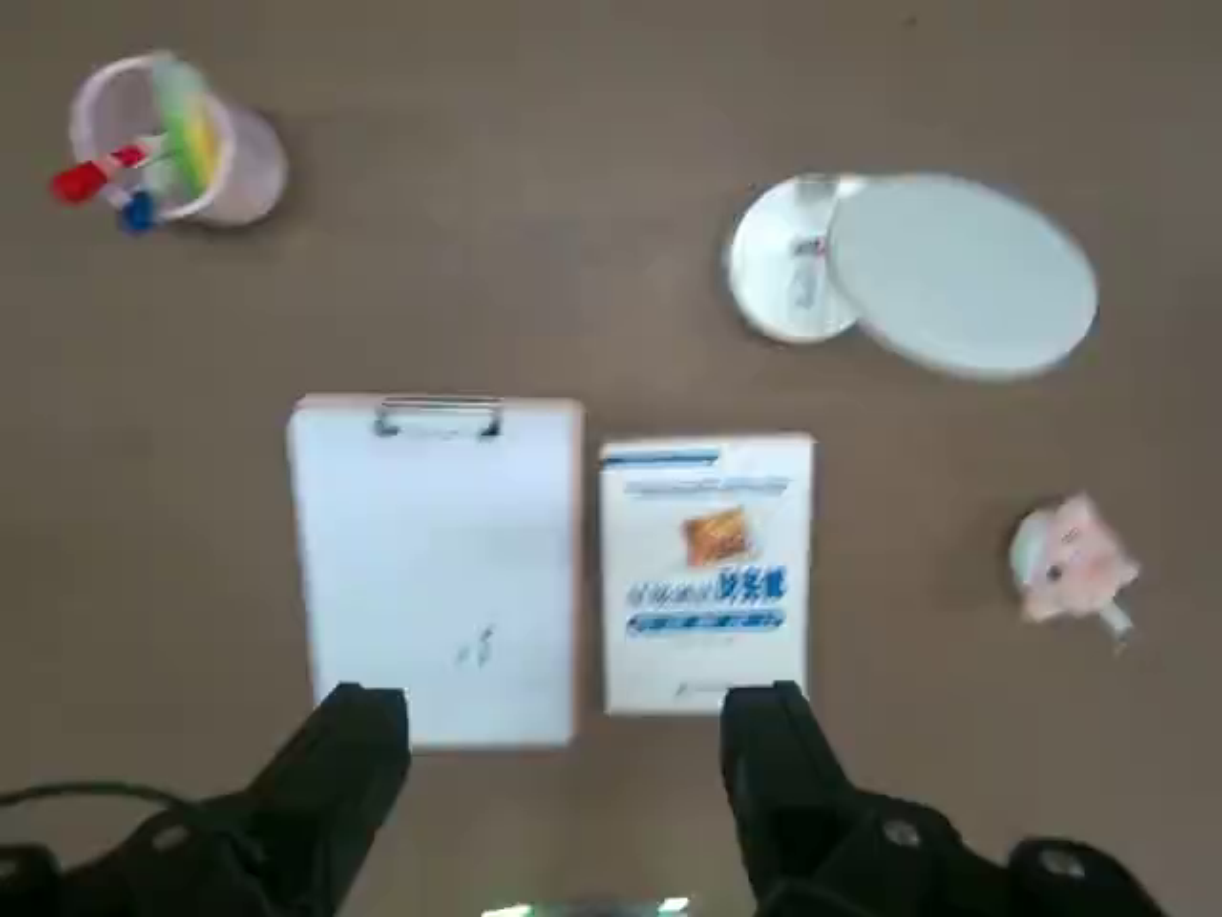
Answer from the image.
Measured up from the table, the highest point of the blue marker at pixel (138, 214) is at one hundred thirty-two millimetres.
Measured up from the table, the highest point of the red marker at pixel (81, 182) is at one hundred thirty-one millimetres.
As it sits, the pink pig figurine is ninety millimetres tall.
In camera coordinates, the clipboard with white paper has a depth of six hundred two millimetres.
